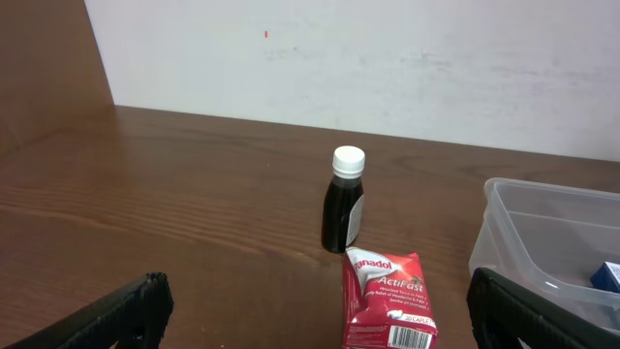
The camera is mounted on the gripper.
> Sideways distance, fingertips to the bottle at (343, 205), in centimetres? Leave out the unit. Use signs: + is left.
-3.1
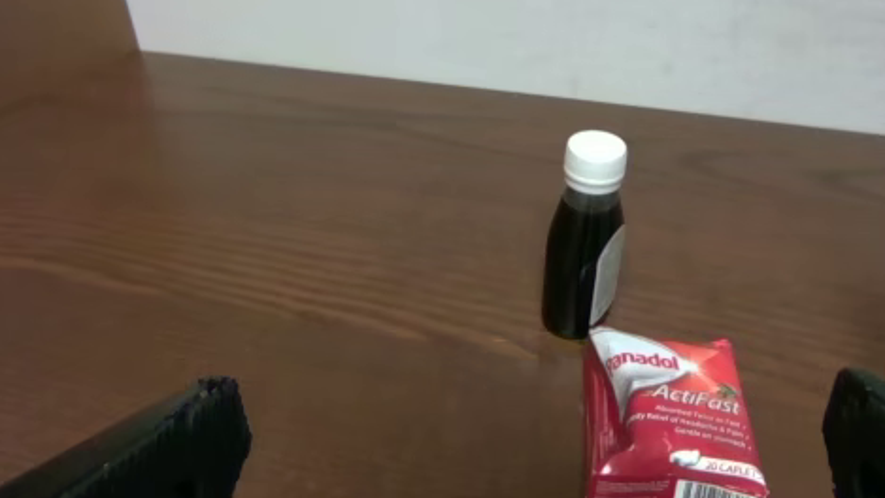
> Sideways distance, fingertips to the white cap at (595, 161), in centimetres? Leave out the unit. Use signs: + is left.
-3.5
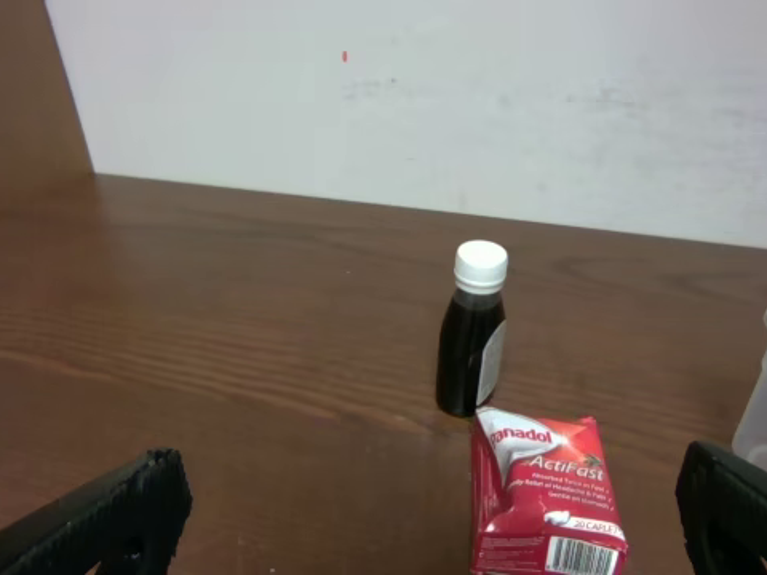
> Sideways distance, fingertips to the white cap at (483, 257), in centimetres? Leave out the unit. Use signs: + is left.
-3.6
